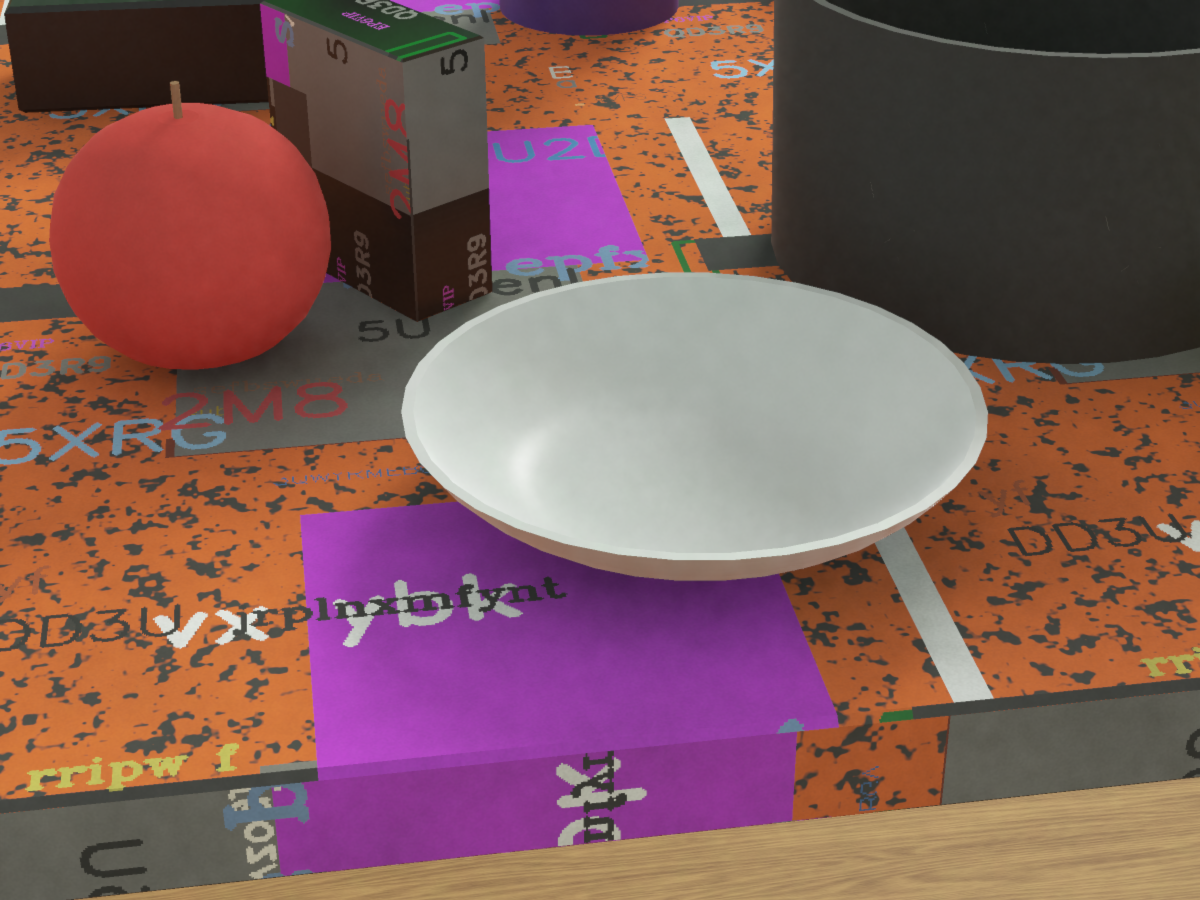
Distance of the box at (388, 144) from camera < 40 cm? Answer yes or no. no
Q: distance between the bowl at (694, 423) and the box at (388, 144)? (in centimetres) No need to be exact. 13 cm
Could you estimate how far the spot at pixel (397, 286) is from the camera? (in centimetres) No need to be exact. 64 cm
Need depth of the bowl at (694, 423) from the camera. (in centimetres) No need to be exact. 58 cm
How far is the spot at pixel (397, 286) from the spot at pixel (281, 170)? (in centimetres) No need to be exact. 7 cm
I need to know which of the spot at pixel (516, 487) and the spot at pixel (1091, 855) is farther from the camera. the spot at pixel (1091, 855)
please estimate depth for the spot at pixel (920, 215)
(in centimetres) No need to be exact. 61 cm
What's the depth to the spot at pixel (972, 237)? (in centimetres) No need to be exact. 60 cm
